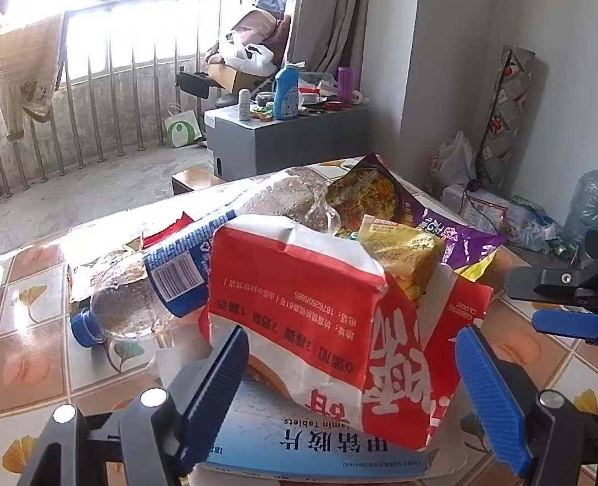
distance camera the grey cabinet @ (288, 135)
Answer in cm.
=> ~106.8 cm
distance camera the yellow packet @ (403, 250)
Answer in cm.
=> ~20.3 cm
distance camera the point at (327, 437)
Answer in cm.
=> ~16.0 cm
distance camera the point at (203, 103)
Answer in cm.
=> ~207.5 cm
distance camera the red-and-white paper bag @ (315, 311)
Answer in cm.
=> ~15.1 cm
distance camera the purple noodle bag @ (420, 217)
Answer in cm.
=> ~38.1 cm
